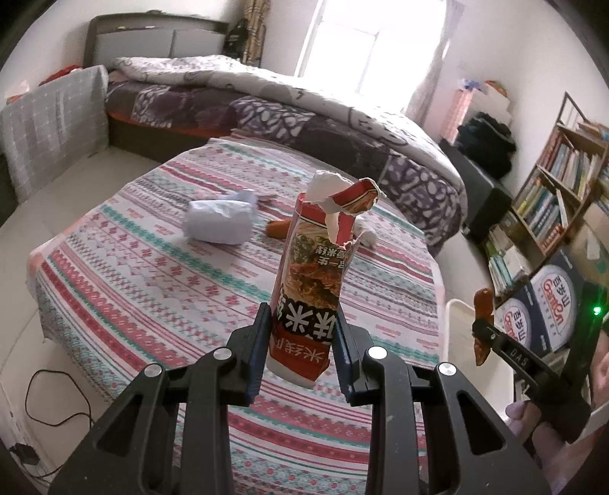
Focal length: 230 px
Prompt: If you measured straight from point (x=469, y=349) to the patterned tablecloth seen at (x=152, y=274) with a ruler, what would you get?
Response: 0.634 meters

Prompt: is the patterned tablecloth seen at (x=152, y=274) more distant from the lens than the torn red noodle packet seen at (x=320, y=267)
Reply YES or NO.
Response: YES

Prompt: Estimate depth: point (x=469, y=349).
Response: 0.407 meters

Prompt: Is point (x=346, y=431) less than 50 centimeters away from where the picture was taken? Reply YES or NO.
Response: YES

